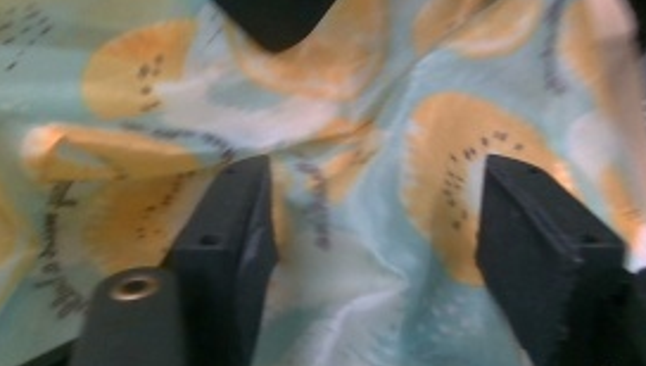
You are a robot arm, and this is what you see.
Prompt: What's the z-distance of the point at column 621, row 98 from the camera?
Response: It's about 25.5 centimetres away.

Prompt: So how far away from us is the point at column 222, row 312 in this picture?
Response: The camera is 7.5 centimetres from the point at column 222, row 312.

Prompt: Length of the straight line joining the point at column 606, row 257 and the point at column 222, row 312?
Response: Looks like 5.4 centimetres.

Prompt: How far does the point at column 290, row 70 lie from the point of view of this shot?
Response: Its depth is about 15.2 centimetres.

Prompt: What depth would a depth sensor at the camera report for the point at column 628, row 314?
Response: It's 6.7 centimetres away.

Prompt: What's the range from the camera to the point at column 606, row 257?
Response: That's 7.0 centimetres.

Prompt: Determine whether the point at column 514, row 177 is positioned at a distance of less than 5 centimetres from the camera. Return a boolean.
Response: false

Prompt: The point at column 621, row 98 and the point at column 290, row 70: distance?
Response: Looks like 18.9 centimetres.

